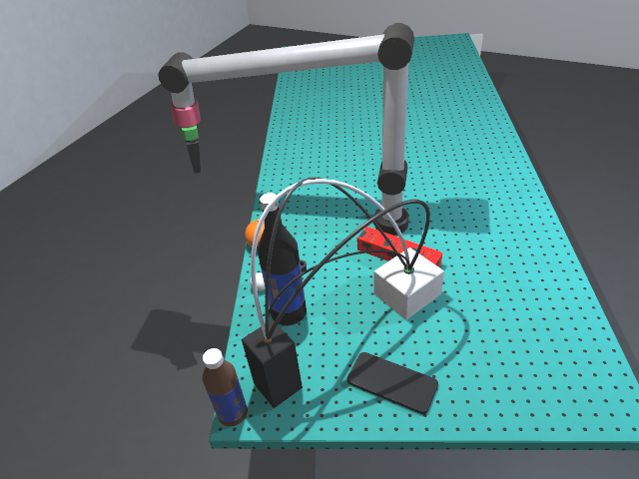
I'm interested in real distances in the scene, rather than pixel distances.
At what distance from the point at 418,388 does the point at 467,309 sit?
8.61 inches

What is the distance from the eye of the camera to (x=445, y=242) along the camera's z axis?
47.51 inches

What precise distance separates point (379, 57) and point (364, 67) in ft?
3.332

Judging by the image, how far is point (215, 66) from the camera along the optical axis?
1049 mm

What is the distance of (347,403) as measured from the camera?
924 millimetres

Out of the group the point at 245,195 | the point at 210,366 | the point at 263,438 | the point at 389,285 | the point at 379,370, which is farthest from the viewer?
the point at 245,195

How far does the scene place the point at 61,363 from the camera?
6.620ft

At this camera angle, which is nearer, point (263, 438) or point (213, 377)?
point (213, 377)

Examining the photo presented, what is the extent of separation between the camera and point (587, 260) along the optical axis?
7.299 ft

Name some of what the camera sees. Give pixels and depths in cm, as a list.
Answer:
- phone (393, 382): 93.9 cm
- bottle (224, 388): 82.8 cm

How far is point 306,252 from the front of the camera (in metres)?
1.216

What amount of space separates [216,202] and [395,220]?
5.466ft

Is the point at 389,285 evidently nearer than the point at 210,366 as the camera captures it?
No

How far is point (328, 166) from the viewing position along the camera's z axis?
1470 mm

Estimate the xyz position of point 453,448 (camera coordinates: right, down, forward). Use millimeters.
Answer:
(224, 350, 877)

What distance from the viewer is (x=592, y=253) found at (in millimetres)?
2252

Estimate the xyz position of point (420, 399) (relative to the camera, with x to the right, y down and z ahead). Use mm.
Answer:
(176, 279, 911)

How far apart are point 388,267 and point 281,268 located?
23.9 cm
